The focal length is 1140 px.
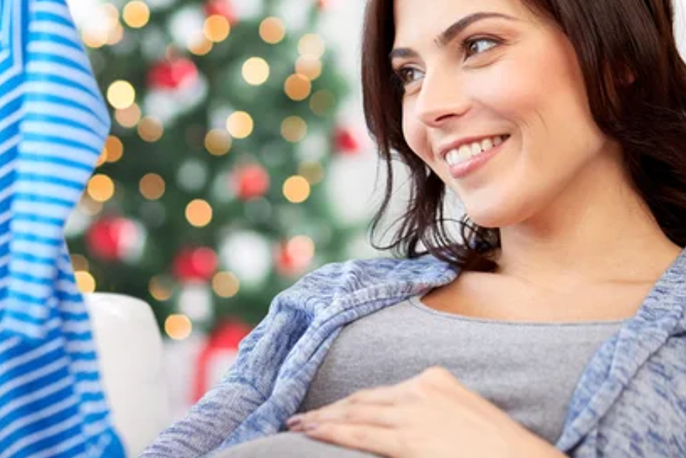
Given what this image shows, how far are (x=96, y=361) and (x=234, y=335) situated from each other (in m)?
2.75

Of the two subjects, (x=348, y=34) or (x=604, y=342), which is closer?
(x=604, y=342)

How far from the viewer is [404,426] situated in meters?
1.17

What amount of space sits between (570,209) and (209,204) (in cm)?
230

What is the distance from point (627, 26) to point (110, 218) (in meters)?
2.45

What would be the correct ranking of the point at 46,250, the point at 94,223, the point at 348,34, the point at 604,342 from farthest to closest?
the point at 348,34
the point at 94,223
the point at 604,342
the point at 46,250

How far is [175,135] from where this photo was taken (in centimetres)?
369

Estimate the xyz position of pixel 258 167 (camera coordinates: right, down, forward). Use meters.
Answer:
(-0.28, -0.20, 3.75)

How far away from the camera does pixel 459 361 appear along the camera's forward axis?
1.37 m

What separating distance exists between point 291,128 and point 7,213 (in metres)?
2.76

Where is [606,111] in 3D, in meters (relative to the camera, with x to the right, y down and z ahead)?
(0.33, -0.15, 1.47)

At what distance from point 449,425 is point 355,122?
3.59 m

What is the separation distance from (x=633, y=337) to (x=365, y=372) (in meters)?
0.34

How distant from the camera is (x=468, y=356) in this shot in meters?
1.37

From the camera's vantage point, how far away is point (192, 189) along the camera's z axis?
12.2ft

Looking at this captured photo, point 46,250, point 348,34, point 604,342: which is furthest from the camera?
point 348,34

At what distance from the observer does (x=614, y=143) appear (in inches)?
60.9

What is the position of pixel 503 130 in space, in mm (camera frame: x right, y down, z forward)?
(200, -123, 1430)

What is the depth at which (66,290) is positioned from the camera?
3.31 feet

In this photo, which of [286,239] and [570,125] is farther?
[286,239]

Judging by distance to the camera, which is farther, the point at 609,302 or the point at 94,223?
the point at 94,223

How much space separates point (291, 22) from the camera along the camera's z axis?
12.9ft

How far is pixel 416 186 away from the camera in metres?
1.82
